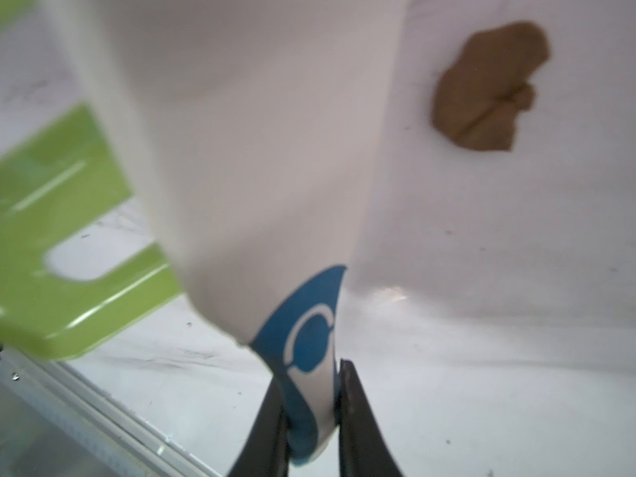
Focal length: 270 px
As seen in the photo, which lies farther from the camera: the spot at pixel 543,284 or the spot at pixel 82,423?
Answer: the spot at pixel 82,423
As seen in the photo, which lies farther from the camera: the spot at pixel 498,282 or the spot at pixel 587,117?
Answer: the spot at pixel 498,282
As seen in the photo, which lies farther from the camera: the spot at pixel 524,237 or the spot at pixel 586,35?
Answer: the spot at pixel 524,237
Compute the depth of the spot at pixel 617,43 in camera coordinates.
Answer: around 70 mm
